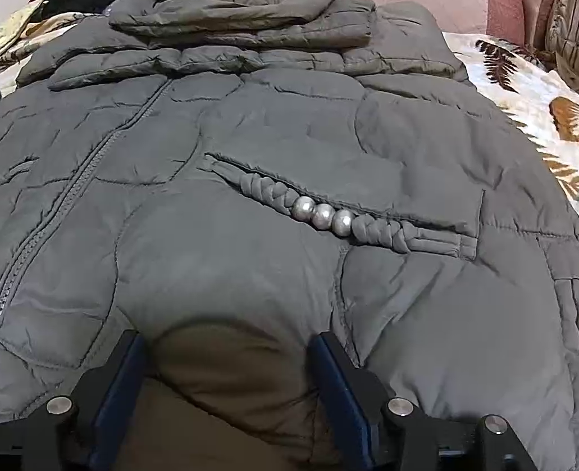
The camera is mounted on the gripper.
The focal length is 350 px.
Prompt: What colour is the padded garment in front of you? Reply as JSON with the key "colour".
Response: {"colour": "grey"}

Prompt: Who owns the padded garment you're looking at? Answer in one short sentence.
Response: I can't tell who owns it from the photo.

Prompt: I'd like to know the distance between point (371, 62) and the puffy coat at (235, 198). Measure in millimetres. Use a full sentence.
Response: The estimated distance from the puffy coat at (235, 198) to point (371, 62) is 188 millimetres.

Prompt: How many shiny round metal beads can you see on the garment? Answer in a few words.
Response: Three beads

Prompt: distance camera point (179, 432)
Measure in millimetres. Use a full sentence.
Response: In this image, the depth of point (179, 432) is roughly 82 millimetres.

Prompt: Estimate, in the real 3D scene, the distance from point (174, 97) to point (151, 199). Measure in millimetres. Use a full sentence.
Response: The direct distance between point (174, 97) and point (151, 199) works out to 124 millimetres.

